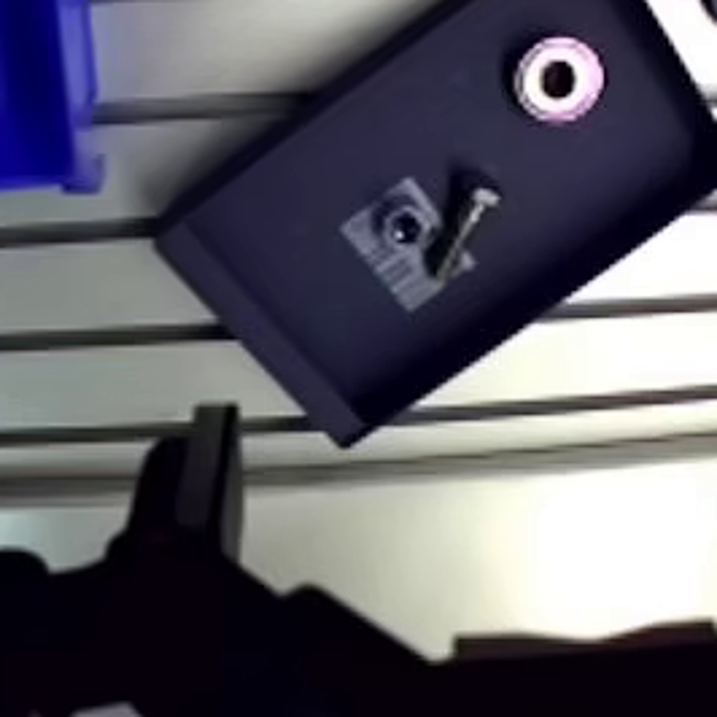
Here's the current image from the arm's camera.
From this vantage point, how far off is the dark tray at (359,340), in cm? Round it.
45 centimeters
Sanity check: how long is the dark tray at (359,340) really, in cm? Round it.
21 centimeters
